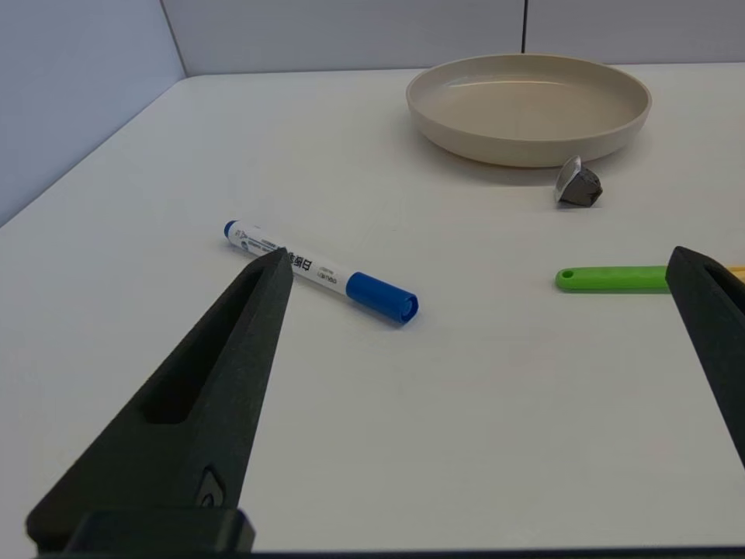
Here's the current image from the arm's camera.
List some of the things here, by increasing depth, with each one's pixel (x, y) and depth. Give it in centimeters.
1. blue whiteboard marker: [396, 303]; 26.2 cm
2. small dark metallic object: [576, 185]; 34.2 cm
3. beige round plate: [520, 110]; 48.0 cm

